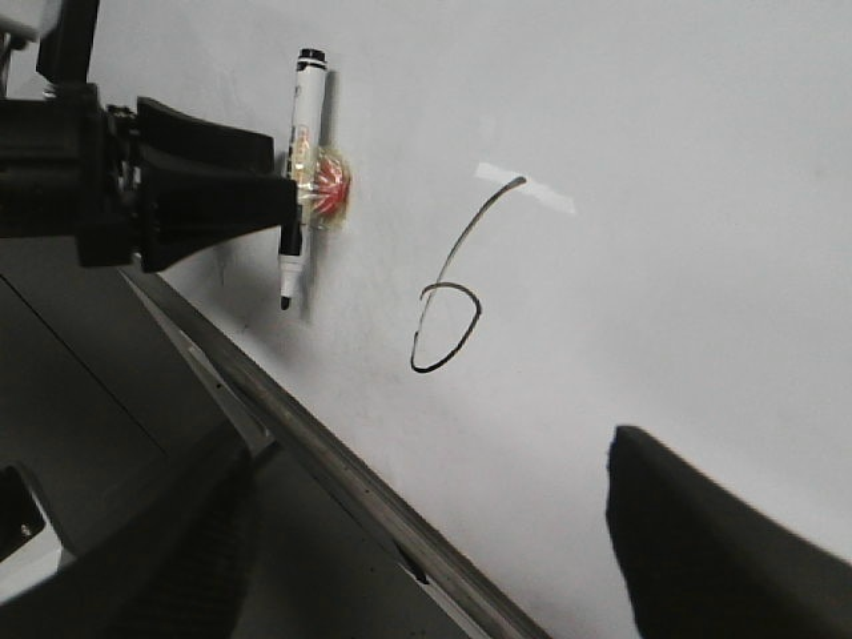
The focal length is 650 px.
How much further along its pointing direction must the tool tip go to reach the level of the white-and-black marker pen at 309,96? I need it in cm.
26.2 cm

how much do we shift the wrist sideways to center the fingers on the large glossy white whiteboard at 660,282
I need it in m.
0.084 m right

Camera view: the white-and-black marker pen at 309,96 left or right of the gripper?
Left

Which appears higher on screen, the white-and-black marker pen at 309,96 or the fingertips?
The white-and-black marker pen at 309,96

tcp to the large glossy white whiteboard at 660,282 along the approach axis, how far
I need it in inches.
4.9 in

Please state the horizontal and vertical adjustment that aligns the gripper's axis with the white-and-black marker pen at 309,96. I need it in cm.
6.1 cm left, 5.3 cm up

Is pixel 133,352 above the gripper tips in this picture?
Yes

